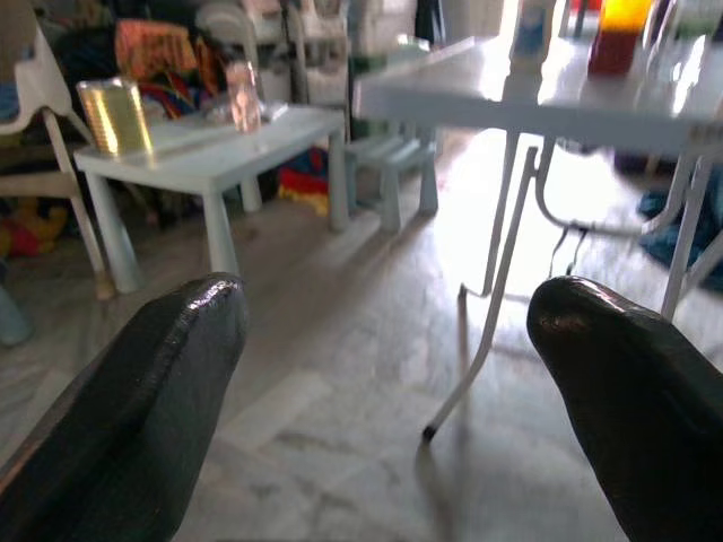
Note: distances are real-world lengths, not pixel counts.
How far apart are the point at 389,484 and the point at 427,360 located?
36.3 cm

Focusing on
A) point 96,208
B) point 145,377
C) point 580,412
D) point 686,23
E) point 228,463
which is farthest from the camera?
point 96,208

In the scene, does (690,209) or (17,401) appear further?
(17,401)

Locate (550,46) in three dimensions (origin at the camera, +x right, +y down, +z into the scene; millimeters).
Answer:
(265, -322, 658)

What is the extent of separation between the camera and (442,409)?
1.005m

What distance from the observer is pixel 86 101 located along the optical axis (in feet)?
3.797

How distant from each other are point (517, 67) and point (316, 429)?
806 millimetres

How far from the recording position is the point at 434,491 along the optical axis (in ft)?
2.953

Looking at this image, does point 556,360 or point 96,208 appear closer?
point 556,360

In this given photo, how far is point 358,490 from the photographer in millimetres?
902

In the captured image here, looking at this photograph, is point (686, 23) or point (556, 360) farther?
point (686, 23)

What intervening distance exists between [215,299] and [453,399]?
984mm

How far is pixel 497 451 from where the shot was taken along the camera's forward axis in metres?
0.972

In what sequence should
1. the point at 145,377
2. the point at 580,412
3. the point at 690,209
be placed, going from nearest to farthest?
1. the point at 145,377
2. the point at 580,412
3. the point at 690,209

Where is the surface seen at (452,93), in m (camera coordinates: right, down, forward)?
(0.099, -0.204, 0.527)

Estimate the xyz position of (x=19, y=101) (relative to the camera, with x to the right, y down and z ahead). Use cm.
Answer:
(-99.2, -48.7, 131.5)

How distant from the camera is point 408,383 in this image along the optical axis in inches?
44.42

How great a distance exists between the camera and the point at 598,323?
79 millimetres

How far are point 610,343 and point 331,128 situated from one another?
4.970ft

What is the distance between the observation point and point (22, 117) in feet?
4.317

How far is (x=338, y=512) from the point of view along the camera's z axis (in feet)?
2.855

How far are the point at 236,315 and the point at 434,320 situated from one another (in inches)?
49.83

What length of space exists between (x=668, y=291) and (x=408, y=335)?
2.036 feet
